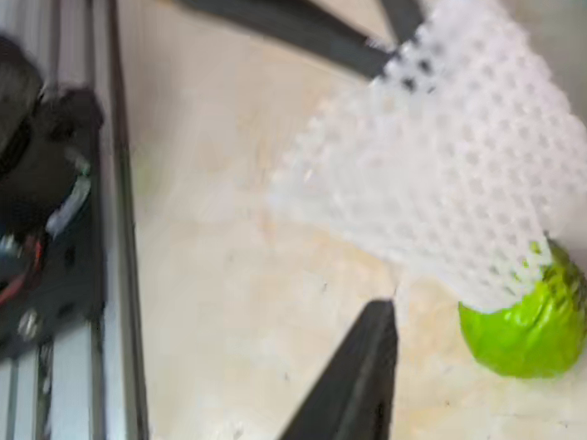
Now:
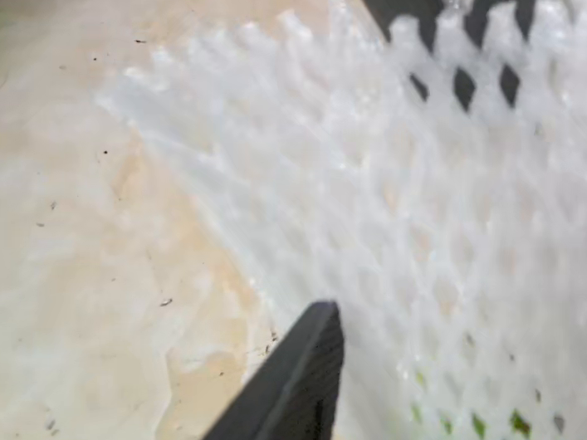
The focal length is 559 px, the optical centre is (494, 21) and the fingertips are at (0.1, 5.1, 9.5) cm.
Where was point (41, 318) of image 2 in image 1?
[254, 321]
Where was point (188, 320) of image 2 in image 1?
[341, 291]
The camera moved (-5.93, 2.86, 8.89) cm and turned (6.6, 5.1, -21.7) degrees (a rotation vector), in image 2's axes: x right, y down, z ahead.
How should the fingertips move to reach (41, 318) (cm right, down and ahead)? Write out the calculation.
In image 1: (254, 321)
Lens distortion: small, but non-square pixels can throw off triangulation
Depth: about 22.2 cm
Right of the camera: about -18.1 cm
Down from the camera: about 11.1 cm
From the fingertips = (right, down, depth) - fingertips = (-18.1, 11.1, 22.2) - (0.1, 5.1, 9.5) = (-18.2, 6.0, 12.7) cm
Between the fingers? no
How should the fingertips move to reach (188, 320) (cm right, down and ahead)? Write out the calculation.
In image 1: (341, 291)
Lens distortion: small, but non-square pixels can throw off triangulation
Depth: about 23.5 cm
Right of the camera: about -12.9 cm
Down from the camera: about 11.8 cm
From the fingertips = (right, down, depth) - fingertips = (-12.9, 11.8, 23.5) - (0.1, 5.1, 9.5) = (-13.0, 6.7, 14.0) cm
Between the fingers? no
